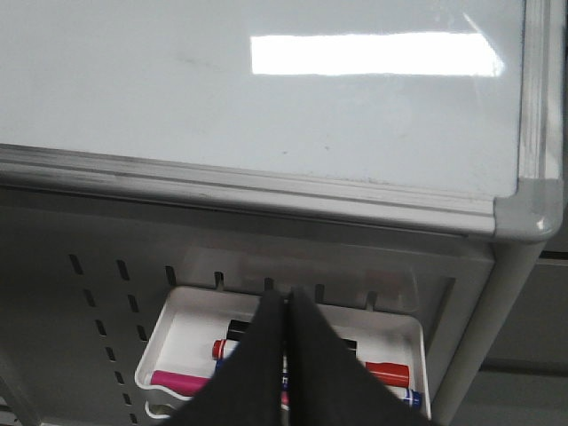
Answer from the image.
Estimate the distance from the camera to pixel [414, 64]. 23 cm.
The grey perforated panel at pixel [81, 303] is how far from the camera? 38 cm.
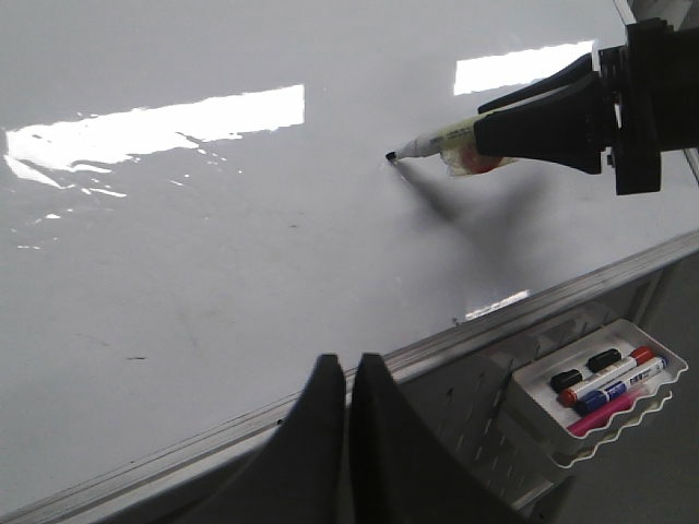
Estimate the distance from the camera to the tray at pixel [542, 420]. 52 cm.
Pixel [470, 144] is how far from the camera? 34 cm.
